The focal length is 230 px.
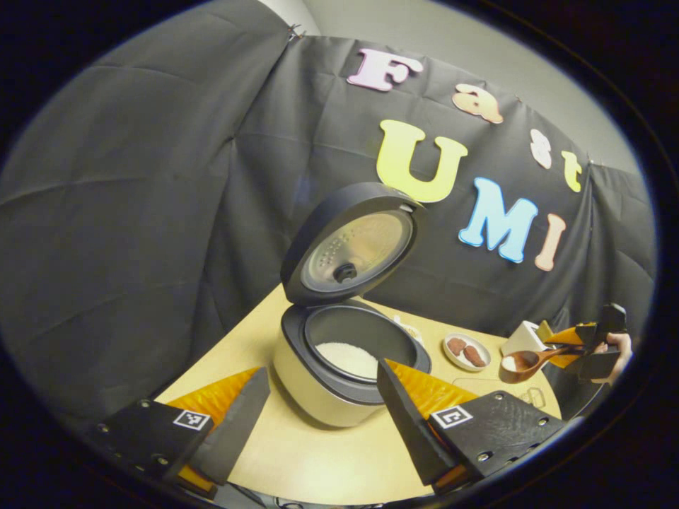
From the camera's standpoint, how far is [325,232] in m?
0.275

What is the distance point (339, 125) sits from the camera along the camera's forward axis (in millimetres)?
731

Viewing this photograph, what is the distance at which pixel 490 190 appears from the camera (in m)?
0.731

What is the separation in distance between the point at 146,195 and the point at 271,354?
60.6 cm

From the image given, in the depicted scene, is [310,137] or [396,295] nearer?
[310,137]

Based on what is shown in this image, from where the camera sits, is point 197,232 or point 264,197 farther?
point 264,197

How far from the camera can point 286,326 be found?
0.340 metres

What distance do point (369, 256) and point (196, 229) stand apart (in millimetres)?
628

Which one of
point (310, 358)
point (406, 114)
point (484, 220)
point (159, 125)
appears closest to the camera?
point (310, 358)

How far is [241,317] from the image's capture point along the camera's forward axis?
0.967 metres

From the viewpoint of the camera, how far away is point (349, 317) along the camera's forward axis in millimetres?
450

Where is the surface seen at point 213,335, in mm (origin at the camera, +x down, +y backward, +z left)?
(441, -899, 596)

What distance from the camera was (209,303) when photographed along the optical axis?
2.876 feet

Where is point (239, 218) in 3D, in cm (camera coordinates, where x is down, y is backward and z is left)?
(-16.1, -80.8, 38.6)

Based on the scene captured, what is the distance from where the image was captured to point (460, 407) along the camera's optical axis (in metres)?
0.065

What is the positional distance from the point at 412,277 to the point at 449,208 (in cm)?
34.1

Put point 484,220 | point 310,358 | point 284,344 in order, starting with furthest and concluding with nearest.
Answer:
point 484,220 > point 284,344 > point 310,358

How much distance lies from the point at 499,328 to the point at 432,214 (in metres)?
0.777

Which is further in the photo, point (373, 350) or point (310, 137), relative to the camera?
point (310, 137)

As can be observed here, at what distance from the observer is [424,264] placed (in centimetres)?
85.5

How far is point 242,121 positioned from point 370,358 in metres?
1.010

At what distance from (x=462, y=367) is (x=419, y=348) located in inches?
14.55

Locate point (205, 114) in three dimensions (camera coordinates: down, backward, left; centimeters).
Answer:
(-55.1, -52.6, 43.9)
